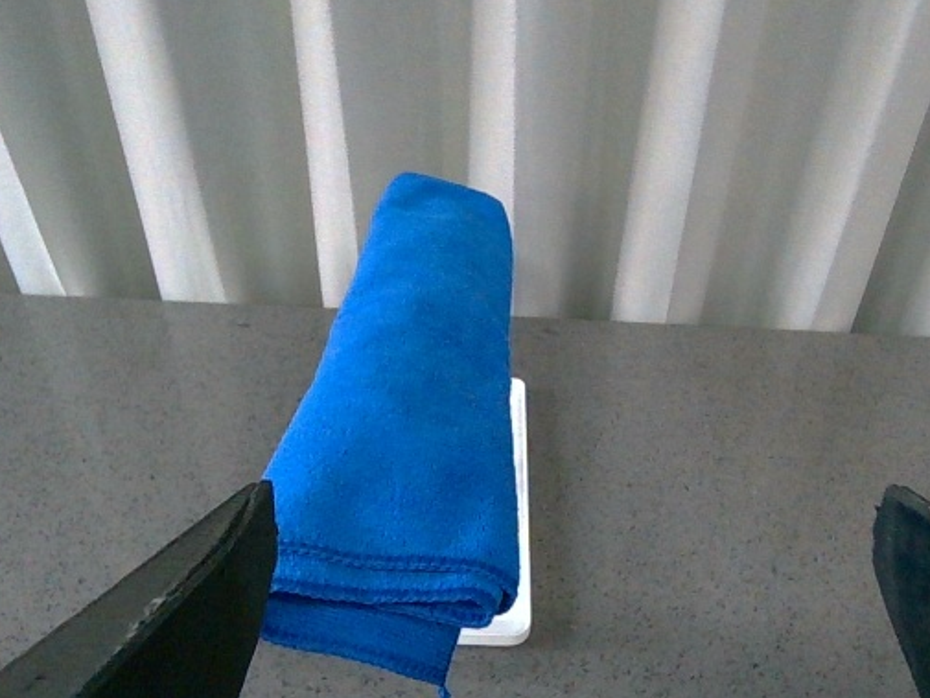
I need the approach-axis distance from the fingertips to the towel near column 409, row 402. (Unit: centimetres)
19.6 cm
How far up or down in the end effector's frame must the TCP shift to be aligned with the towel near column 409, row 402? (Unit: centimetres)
11.1 cm down
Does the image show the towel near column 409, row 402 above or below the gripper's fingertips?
above
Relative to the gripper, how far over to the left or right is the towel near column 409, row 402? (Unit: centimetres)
5.0 cm left
